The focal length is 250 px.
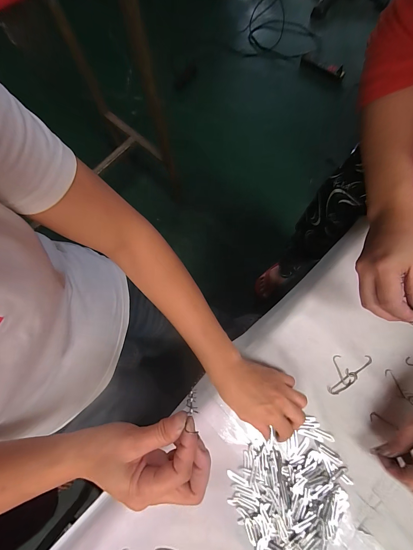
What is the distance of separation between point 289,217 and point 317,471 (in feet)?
4.299

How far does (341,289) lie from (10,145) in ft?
1.392

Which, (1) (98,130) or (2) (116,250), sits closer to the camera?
(2) (116,250)

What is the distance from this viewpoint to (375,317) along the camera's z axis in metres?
0.380

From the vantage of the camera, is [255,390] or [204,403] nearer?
[255,390]

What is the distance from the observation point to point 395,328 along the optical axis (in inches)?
14.80

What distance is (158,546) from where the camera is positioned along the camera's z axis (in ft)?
1.058

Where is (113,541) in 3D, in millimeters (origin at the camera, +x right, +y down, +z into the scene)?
(-121, 346, 324)

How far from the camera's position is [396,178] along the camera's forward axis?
0.929 ft

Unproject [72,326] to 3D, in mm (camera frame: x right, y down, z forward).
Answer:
(-182, 70, 339)

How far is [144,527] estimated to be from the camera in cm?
32.9

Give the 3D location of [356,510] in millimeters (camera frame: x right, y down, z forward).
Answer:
(196, 308, 327)

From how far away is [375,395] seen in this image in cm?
35.8

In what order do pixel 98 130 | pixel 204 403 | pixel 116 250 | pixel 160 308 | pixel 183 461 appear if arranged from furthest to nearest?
pixel 98 130 > pixel 204 403 > pixel 160 308 > pixel 116 250 > pixel 183 461

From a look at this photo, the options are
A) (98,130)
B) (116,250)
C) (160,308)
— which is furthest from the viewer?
(98,130)

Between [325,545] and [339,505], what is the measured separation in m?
0.048

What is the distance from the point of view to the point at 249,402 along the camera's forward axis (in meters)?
0.297

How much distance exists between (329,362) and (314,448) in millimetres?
116

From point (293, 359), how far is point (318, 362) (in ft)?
0.123

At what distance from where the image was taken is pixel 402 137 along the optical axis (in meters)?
0.285

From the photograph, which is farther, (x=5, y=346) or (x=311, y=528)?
(x=311, y=528)

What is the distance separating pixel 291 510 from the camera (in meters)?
0.323

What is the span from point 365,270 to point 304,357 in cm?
16.0
